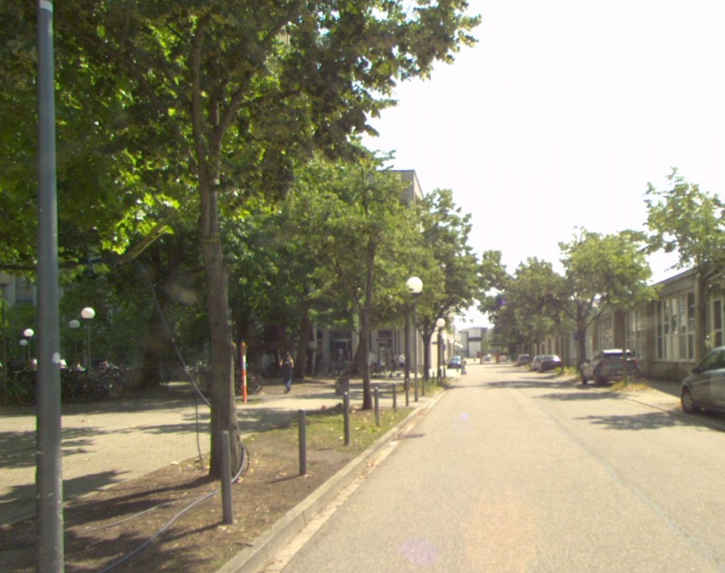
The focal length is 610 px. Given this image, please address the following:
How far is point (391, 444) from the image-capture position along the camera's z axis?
11.0 m

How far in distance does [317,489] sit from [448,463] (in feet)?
8.53

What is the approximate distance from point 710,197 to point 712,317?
8.35 m

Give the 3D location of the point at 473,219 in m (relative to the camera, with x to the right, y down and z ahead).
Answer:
(6.37, -3.67, 33.41)

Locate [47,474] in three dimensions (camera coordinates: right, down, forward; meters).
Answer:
(-3.98, 2.51, 8.75)

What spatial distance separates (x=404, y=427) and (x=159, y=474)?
19.4 feet

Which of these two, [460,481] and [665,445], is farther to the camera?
[665,445]

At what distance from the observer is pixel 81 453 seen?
10484 millimetres

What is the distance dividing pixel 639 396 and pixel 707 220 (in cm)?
600

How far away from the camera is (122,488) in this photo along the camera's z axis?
7729 millimetres

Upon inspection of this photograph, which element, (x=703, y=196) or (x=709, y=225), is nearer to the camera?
(x=703, y=196)

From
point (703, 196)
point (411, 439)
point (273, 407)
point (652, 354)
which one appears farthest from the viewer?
point (652, 354)

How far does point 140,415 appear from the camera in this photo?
16786 mm

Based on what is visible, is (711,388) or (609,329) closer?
(711,388)

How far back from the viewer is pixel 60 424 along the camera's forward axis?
49.2ft

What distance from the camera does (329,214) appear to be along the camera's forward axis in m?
17.5

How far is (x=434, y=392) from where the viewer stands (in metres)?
24.4

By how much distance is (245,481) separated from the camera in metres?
7.71

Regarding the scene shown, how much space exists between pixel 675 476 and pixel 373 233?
29.3 ft

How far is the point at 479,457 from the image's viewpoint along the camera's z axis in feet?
30.7

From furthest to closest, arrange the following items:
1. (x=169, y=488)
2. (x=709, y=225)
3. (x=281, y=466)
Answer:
(x=709, y=225) → (x=281, y=466) → (x=169, y=488)

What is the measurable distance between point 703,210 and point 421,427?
9063 mm

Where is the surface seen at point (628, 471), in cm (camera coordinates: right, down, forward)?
(360, 247, 744)
